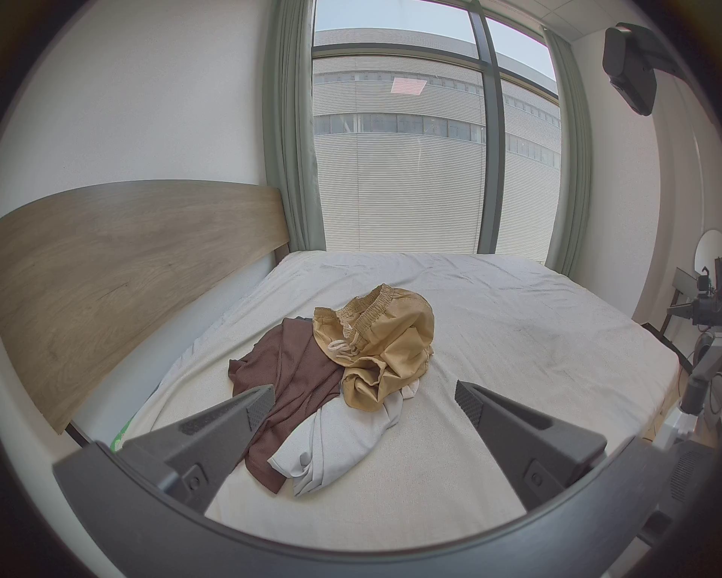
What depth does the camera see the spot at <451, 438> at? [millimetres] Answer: 266 millimeters
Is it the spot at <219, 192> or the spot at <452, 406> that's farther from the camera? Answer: the spot at <219, 192>
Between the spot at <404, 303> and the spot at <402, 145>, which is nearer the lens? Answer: the spot at <404, 303>
